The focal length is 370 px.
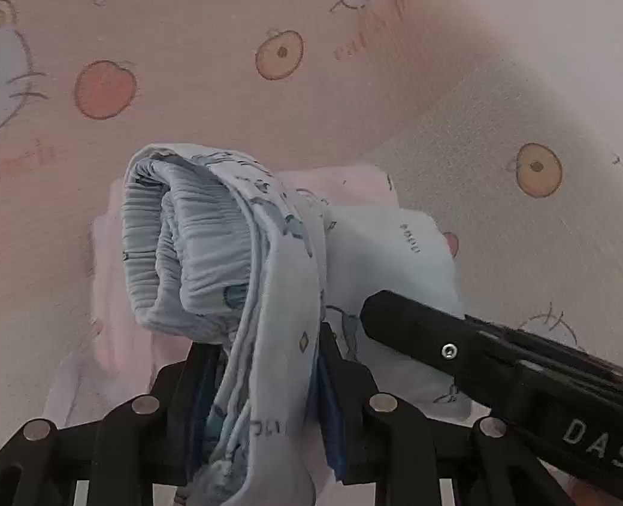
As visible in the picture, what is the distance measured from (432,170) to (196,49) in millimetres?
292

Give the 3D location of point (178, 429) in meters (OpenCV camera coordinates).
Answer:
(-0.027, 0.038, 0.069)

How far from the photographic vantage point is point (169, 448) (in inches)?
2.54

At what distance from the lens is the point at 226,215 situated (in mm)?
89

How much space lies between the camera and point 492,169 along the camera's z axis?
14.48 inches

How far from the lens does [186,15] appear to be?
0.311 m

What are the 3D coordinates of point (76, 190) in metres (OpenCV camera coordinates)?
(-0.191, -0.051, 0.254)

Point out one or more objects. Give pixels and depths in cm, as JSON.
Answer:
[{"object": "folded light-blue cartoon-print garment", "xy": [208, 250], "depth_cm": 8.5}]

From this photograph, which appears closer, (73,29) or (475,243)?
(73,29)

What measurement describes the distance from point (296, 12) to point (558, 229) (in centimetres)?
39.5

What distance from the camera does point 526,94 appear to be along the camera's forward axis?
319 mm

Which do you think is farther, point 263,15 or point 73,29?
point 263,15

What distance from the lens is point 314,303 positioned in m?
0.092

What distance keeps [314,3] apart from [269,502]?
485 millimetres

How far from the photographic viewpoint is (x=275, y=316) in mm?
80

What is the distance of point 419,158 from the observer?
0.402 m

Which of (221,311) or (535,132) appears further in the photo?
(535,132)

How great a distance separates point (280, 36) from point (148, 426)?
0.433 m
